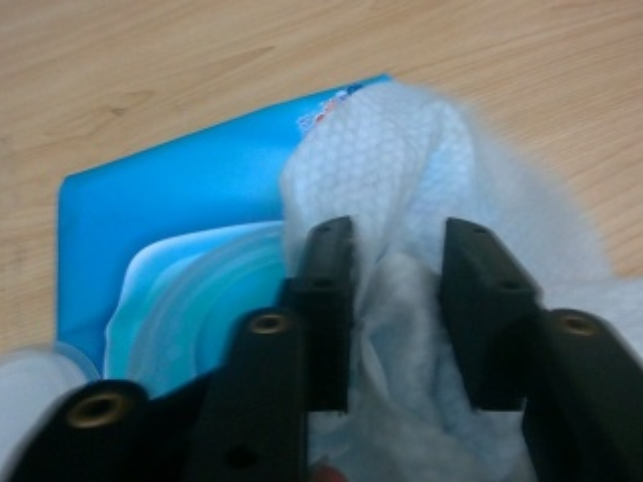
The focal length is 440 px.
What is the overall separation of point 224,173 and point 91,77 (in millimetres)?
187

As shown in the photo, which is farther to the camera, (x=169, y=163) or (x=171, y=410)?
(x=169, y=163)

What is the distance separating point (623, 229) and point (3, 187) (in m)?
0.29

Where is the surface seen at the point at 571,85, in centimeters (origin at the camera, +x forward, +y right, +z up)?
(20.6, 12.5, 7.8)

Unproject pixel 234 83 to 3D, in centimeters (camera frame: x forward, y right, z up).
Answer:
(24.4, -4.8, 8.7)

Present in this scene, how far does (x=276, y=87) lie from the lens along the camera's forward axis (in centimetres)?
23.8

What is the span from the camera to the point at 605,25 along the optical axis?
0.728 feet

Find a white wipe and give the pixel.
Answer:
[404,171]

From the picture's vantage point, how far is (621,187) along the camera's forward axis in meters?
0.18

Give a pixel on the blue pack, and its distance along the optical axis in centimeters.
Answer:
(173, 191), 13.2 centimeters

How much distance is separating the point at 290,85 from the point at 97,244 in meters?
0.14

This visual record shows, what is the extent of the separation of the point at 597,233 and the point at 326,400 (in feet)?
0.48

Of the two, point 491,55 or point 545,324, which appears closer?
point 545,324

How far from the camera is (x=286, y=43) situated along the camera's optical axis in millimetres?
255

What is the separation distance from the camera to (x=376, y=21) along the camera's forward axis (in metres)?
0.25

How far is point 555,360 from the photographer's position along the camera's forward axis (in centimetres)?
6.1

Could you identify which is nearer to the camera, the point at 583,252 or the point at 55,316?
the point at 583,252

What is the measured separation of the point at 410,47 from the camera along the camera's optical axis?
0.24 metres

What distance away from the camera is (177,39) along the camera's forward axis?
272 millimetres
